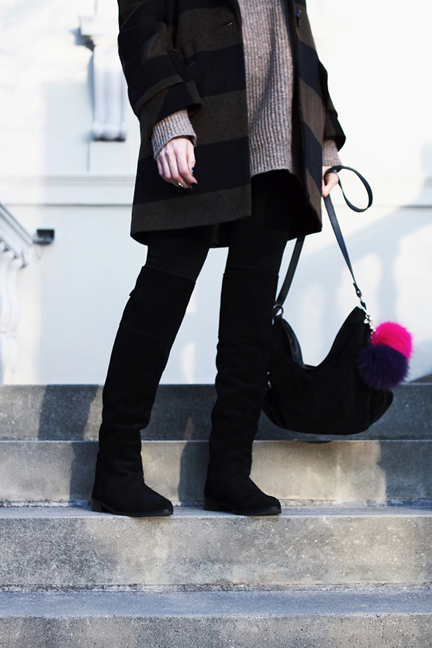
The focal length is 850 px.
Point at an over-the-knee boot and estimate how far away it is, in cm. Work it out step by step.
Location: (135, 393)
Opposite edges: (115, 513), (157, 272)
Apparent size = √((157 - 115)² + (513 - 272)²) = 245 px
True size ≈ 53.5 cm
Depth = focal length × true size / apparent size = 850 × 53.5 / 245 = 185.6 cm
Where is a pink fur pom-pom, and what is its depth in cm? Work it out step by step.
Location: (393, 337)
Opposite edges: (376, 329), (412, 347)
Apparent size = √((412 - 376)² + (347 - 329)²) = 40 px
True size ≈ 9.5 cm
Depth = focal length × true size / apparent size = 850 × 9.5 / 40 = 201.9 cm
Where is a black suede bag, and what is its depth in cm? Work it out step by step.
Location: (334, 375)
Opposite edges: (320, 432), (332, 167)
Apparent size = √((332 - 320)² + (432 - 167)²) = 265 px
True size ≈ 63.6 cm
Depth = focal length × true size / apparent size = 850 × 63.6 / 265 = 204.0 cm
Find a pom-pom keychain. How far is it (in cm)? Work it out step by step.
Location: (385, 357)
Opposite edges: (373, 389), (398, 324)
Apparent size = √((398 - 373)² + (389 - 324)²) = 70 px
True size ≈ 16.1 cm
Depth = focal length × true size / apparent size = 850 × 16.1 / 70 = 195.5 cm
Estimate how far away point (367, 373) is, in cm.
199.0
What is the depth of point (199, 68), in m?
1.899
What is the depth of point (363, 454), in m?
2.145
